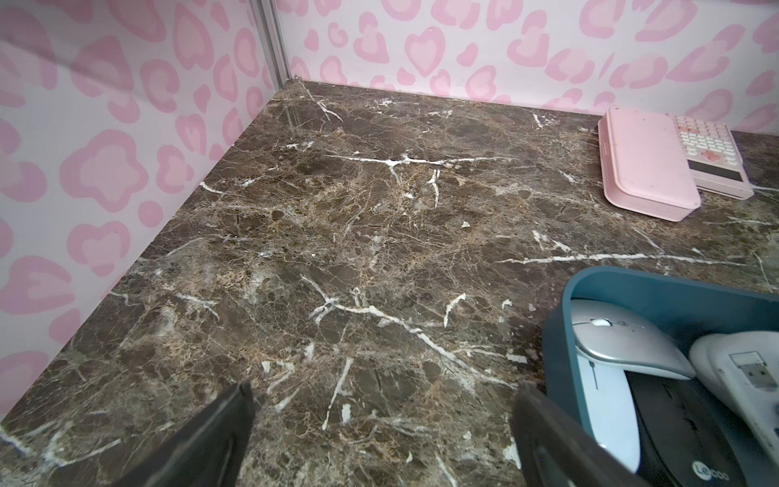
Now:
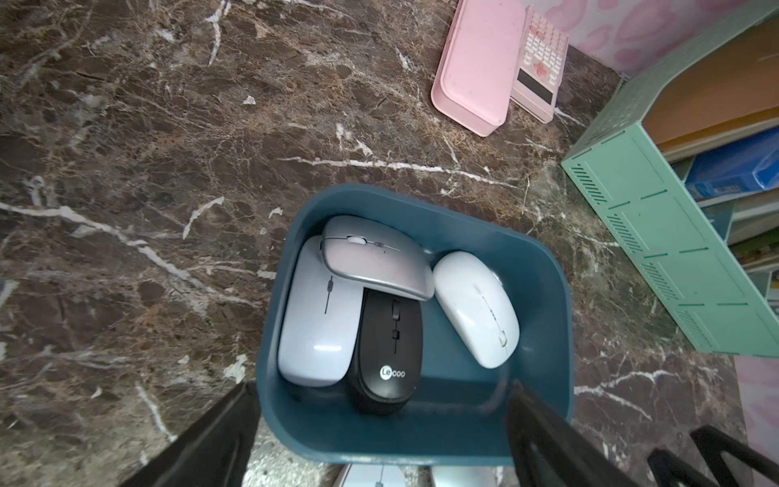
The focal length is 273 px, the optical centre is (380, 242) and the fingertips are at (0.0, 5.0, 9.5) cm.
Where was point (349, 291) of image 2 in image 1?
[611, 373]
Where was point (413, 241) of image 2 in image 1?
[651, 322]
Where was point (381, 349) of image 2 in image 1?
[678, 438]
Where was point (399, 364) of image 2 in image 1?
[711, 461]
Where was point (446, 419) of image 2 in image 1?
out of view
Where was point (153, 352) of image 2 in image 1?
[443, 424]
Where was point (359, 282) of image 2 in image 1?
[619, 365]
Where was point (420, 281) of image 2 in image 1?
[678, 361]
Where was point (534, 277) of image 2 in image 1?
out of view
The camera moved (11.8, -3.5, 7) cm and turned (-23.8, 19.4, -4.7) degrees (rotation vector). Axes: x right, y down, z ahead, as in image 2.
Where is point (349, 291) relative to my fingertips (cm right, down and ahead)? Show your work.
Match in image 1: (611, 373)
Lens distortion: small
Corrected for the turn = (611, 373) rotated by (23.8, -19.4, 4.7) degrees = (466, 250)
Parallax in x = 466 - 349 = 117 px
Pixels from centre = 466 - 380 = 86 px
Depth = (focal length · move right - pixels from centre · move ahead) / parallax = (273 · 11.8 - 86 · 7) / 117 = (3221.4 - 602) / 117 = 2619.4 / 117 = 22.4 cm
Right of the camera ≈ -2.6 cm
Down from the camera ≈ 3.7 cm
Offset = (right, down, depth) - fingertips = (-2.6, 3.7, 22.4) - (0.0, 5.0, 9.5) = (-2.6, -1.3, 12.9) cm
Between the fingers? no
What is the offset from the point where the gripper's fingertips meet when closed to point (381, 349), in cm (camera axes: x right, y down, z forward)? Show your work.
Match in image 1: (678, 438)
Lens distortion: small
Corrected for the turn = (678, 438) rotated by (23.8, -19.4, 4.7) degrees = (492, 289)
Parallax in x = 492 - 381 = 111 px
Pixels from centre = 492 - 380 = 112 px
Depth = (focal length · move right - pixels from centre · move ahead) / parallax = (273 · 11.8 - 112 · 7) / 111 = (3221.4 - 784) / 111 = 2437.4 / 111 = 22.0 cm
Right of the camera ≈ 0.0 cm
Down from the camera ≈ 8.0 cm
Offset = (right, down, depth) - fingertips = (0.0, 8.0, 22.0) - (0.0, 5.0, 9.5) = (0.0, 3.0, 12.5) cm
Between the fingers? no
